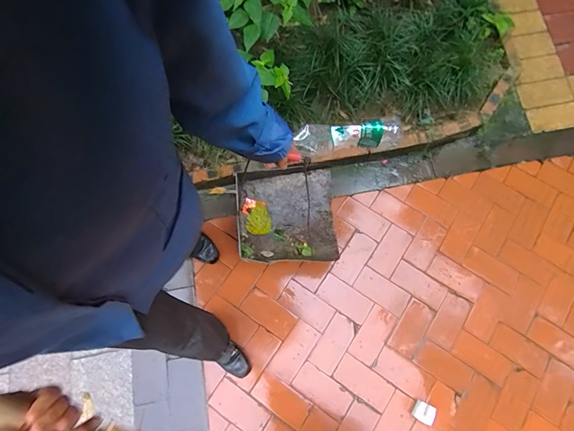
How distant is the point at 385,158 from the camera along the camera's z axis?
132.3cm

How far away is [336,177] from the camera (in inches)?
52.90

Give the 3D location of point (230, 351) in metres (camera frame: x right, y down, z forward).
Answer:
(-0.173, 0.417, 1.052)

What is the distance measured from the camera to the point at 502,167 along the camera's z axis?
132.0 centimetres

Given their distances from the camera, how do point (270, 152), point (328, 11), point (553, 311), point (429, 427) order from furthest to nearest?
1. point (328, 11)
2. point (553, 311)
3. point (429, 427)
4. point (270, 152)

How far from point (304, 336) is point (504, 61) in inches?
50.69

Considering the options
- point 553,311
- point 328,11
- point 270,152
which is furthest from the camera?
point 328,11

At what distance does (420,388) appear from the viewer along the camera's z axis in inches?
43.08

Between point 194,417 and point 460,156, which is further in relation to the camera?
point 460,156

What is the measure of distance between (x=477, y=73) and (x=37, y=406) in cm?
150.1

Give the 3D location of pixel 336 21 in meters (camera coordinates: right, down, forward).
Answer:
(0.187, -0.736, 1.306)

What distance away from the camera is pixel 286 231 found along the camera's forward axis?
1.170 metres

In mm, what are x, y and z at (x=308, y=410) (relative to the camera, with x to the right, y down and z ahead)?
(69, 616, 1088)

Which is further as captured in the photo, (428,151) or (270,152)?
(428,151)

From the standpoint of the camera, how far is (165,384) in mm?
1107

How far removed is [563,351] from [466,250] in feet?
1.385

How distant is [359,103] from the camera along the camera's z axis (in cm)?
127.9

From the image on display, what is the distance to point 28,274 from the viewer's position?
0.197m

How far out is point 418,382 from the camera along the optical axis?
1.099 m

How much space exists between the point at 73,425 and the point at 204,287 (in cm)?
84.3

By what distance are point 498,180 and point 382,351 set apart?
0.781 metres

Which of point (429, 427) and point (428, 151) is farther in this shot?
point (428, 151)

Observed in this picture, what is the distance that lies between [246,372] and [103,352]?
1.587ft
